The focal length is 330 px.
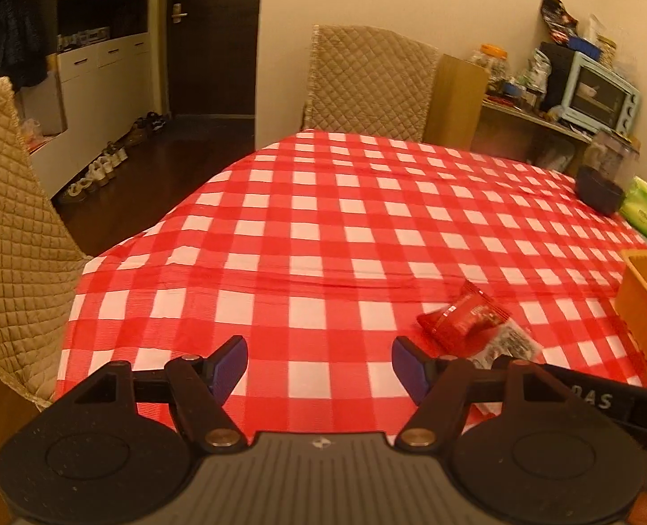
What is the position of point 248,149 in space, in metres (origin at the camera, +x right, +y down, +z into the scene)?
(-0.523, -0.793, 2.209)

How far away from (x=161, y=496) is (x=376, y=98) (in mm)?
1162

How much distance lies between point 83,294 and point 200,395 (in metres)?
0.254

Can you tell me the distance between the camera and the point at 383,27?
1024mm

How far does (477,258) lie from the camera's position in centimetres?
32.7

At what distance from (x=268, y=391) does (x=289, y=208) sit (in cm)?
21.4

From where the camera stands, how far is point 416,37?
104.1 centimetres

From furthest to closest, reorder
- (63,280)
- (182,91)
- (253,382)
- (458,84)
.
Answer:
(182,91) > (458,84) > (63,280) > (253,382)

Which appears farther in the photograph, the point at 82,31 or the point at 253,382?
the point at 82,31

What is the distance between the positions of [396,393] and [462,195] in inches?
12.49

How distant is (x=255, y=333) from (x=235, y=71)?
9.227 feet

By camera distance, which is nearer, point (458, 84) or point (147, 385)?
point (147, 385)

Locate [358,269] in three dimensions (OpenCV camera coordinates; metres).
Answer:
(0.031, 0.006, 0.293)

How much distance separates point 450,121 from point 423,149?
2.166 ft

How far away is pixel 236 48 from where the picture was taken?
89.58 inches

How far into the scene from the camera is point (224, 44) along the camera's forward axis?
224.4 cm

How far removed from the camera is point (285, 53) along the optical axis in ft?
3.600

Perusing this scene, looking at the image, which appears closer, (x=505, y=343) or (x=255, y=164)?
(x=505, y=343)

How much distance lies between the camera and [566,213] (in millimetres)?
447

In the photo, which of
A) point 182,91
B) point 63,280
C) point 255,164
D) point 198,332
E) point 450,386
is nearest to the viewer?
point 450,386

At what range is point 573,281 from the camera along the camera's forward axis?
0.316 metres

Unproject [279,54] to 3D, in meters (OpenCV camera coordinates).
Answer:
(-0.169, -0.801, 1.100)

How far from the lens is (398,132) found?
1.091 meters
